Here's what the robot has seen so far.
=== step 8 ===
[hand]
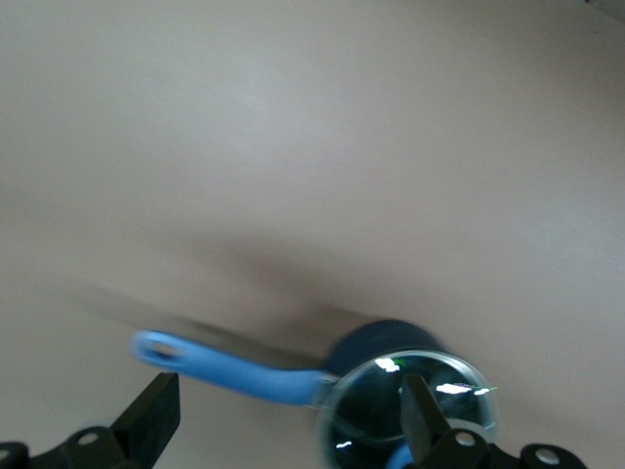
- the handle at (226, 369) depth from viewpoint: 33 cm
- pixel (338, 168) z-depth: 39 cm
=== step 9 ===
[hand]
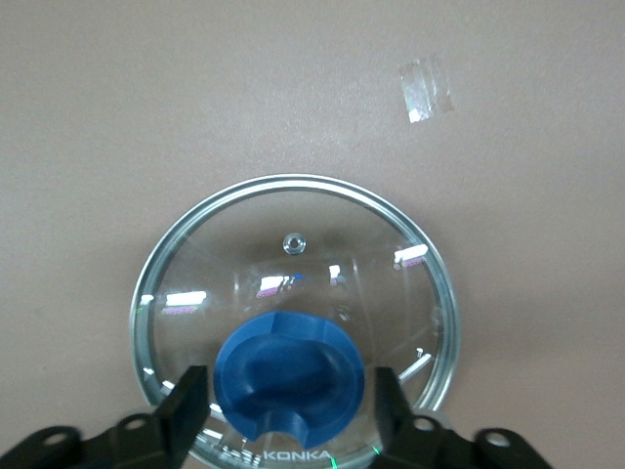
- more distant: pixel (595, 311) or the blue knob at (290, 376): pixel (595, 311)
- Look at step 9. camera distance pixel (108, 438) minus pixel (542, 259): -9 cm
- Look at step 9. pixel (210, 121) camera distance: 19 cm
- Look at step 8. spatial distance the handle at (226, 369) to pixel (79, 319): 19 cm
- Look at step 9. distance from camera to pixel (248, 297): 20 cm
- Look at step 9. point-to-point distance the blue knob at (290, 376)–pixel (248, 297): 5 cm
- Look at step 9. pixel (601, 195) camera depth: 20 cm
